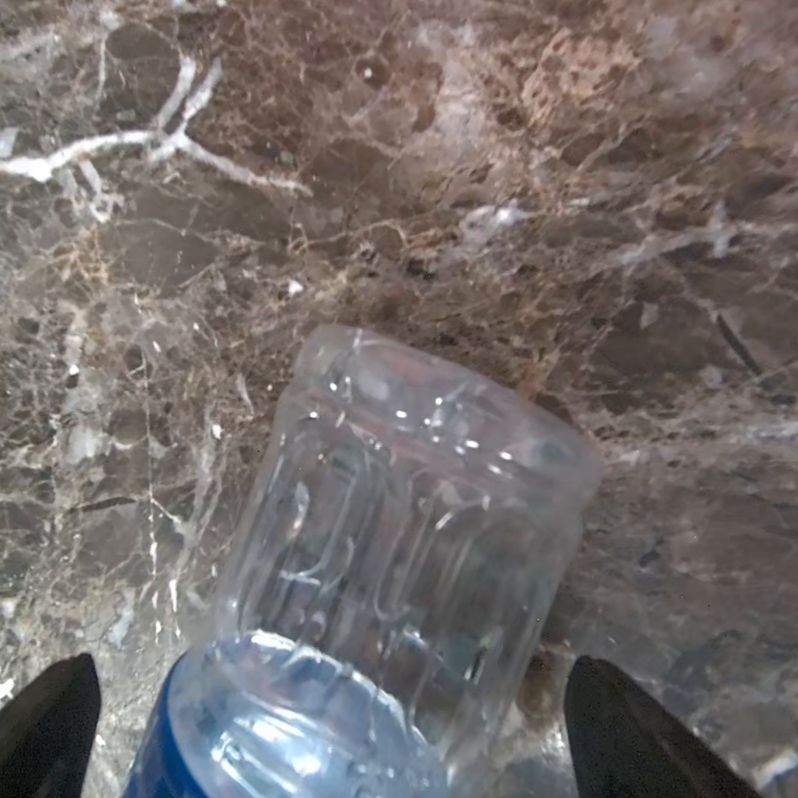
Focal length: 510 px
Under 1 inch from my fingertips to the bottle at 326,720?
Yep.
